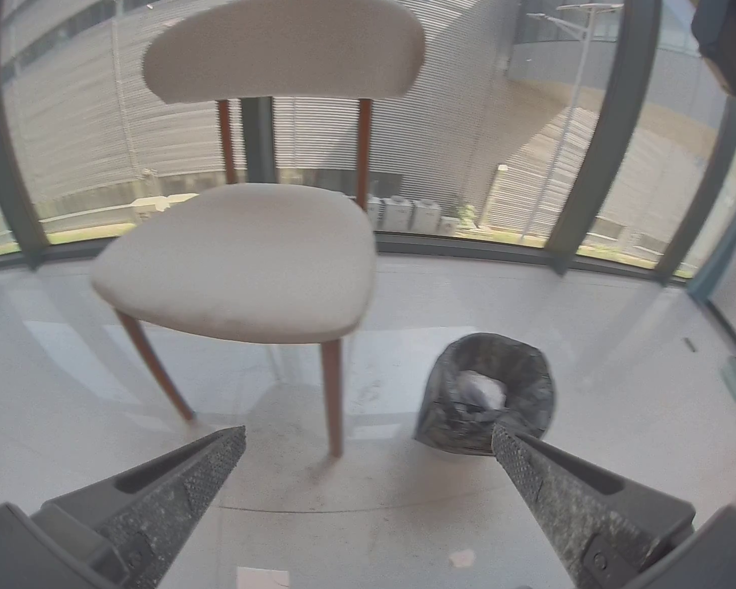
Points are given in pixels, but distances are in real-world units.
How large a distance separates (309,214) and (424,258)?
2.895 feet

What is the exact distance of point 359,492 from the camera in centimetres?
46.5

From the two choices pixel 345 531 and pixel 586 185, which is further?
pixel 586 185

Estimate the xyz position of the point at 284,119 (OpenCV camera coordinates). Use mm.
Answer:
(-294, -629, 815)

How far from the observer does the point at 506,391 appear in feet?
1.590

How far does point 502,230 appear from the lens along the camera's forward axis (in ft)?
4.036

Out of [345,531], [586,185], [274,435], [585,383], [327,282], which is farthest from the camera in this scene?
[586,185]

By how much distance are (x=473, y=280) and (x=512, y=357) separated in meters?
0.679

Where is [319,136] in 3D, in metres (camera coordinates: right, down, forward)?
(-0.175, -0.584, 0.877)

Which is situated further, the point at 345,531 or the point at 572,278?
the point at 572,278

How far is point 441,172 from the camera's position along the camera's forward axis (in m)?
1.022

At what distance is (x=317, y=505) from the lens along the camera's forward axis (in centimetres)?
43.4

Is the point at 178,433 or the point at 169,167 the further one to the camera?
the point at 169,167

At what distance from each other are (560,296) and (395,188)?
37.73 inches

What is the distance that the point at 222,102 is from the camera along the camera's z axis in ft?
1.363

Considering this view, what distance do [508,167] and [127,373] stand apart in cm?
159.1

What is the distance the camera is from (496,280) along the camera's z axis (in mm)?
1159

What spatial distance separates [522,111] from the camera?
85.6 centimetres

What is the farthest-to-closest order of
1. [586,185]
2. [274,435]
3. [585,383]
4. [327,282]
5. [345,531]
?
[586,185] > [585,383] > [274,435] > [345,531] > [327,282]

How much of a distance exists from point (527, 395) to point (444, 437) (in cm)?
17.9

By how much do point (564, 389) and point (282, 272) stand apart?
3.087 ft

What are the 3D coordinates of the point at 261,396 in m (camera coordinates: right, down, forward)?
(-0.267, 0.257, 0.603)

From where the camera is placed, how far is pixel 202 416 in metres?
0.532
